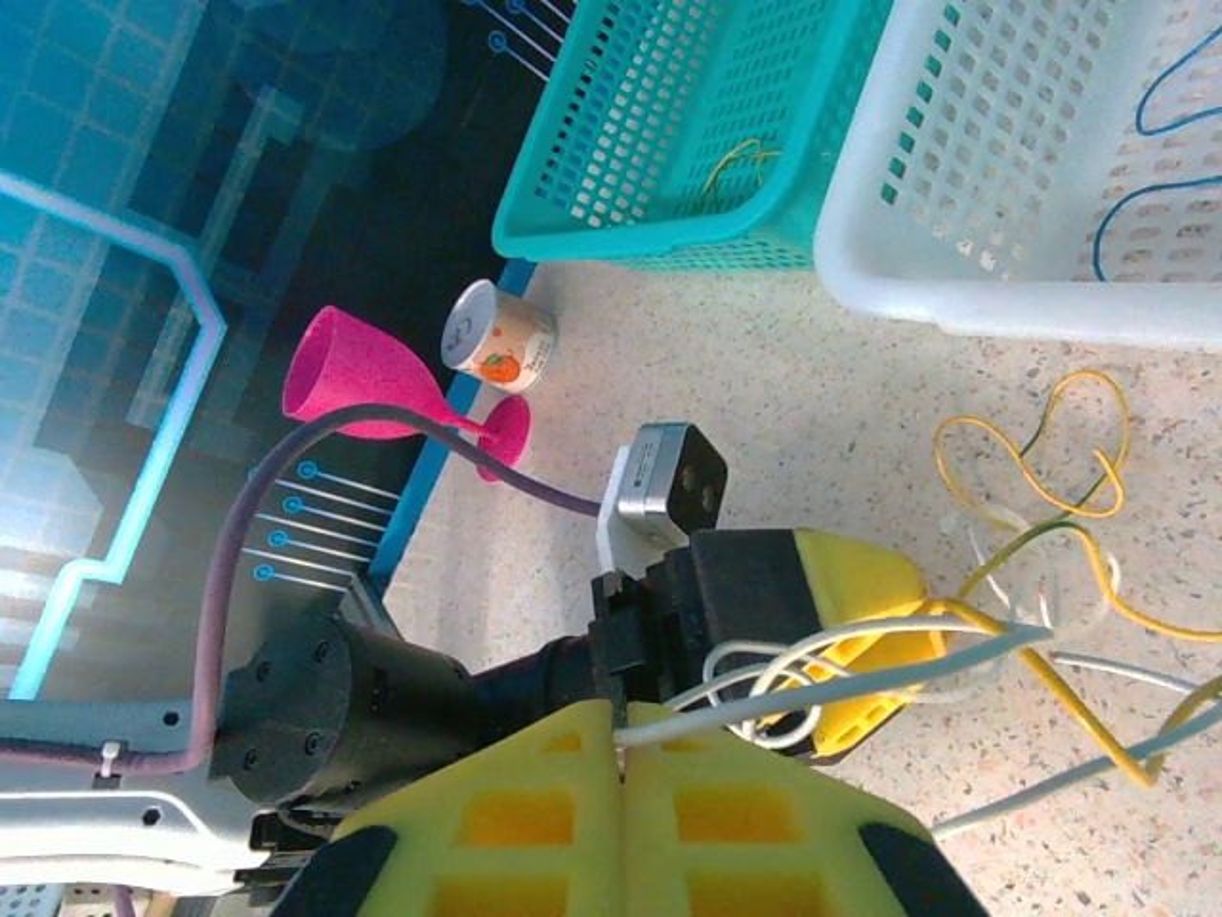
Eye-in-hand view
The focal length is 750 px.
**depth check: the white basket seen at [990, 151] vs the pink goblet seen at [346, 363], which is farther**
The pink goblet.

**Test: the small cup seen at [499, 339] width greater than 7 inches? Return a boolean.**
False

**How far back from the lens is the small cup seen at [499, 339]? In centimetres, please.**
56.7 centimetres.

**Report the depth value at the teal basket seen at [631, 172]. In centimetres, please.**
52.9 centimetres.

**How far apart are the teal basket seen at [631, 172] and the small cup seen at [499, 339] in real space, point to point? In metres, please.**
0.154 metres.

